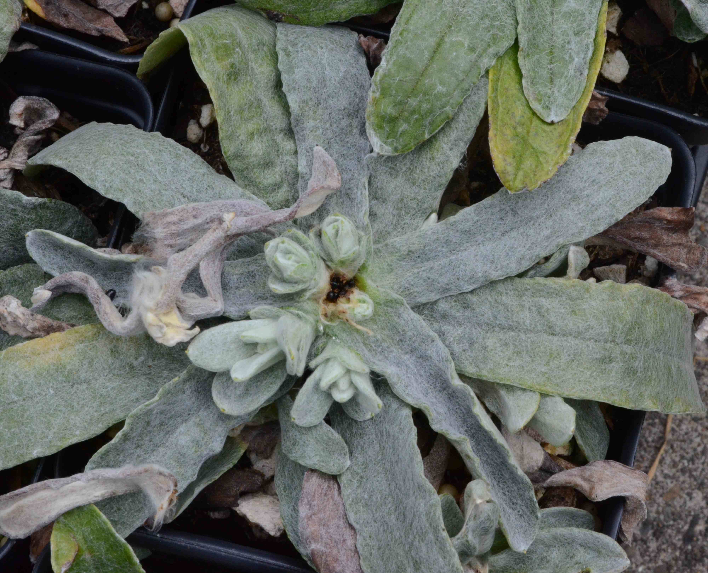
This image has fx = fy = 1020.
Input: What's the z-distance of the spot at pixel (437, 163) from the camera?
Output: 19.3 centimetres.
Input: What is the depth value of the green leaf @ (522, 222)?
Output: 19.0 centimetres.
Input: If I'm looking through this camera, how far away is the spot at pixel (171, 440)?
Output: 18.8 centimetres.
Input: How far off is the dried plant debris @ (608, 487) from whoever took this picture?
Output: 19.8 centimetres.
